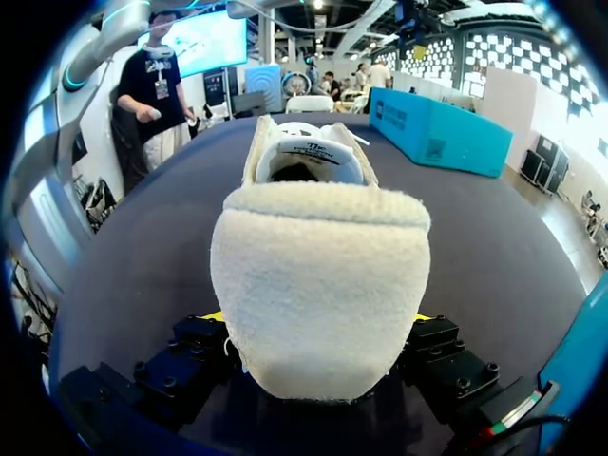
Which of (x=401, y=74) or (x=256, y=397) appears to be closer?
(x=256, y=397)

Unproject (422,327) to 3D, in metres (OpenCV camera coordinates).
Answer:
(0.045, 0.040, 0.070)

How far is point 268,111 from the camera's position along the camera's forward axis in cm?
259.0

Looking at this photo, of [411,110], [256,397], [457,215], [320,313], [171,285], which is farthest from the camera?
[411,110]

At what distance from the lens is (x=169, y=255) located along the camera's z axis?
0.18 meters

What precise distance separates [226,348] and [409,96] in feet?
1.57

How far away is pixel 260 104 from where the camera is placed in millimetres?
2322

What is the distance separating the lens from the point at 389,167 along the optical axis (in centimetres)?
33.2

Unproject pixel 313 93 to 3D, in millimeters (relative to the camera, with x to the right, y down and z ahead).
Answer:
(-56, -2257, 2659)

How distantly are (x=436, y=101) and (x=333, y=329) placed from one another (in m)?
0.40

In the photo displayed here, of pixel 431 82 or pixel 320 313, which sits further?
pixel 431 82

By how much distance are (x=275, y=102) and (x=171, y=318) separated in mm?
3212

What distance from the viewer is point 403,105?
0.35m

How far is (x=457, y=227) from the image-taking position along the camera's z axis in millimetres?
213

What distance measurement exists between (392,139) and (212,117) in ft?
12.62

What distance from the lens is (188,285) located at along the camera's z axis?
6.07 inches

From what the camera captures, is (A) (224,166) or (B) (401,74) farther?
(B) (401,74)

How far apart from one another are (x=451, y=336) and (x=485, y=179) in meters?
0.48

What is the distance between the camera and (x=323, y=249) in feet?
0.17

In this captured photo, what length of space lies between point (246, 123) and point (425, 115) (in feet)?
2.14

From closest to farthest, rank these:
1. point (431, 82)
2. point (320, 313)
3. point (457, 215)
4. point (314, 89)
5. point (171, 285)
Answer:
point (320, 313) < point (171, 285) < point (457, 215) < point (314, 89) < point (431, 82)

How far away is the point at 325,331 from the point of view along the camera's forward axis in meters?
0.05

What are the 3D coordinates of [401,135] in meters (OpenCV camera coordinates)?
(0.194, -0.227, 0.393)
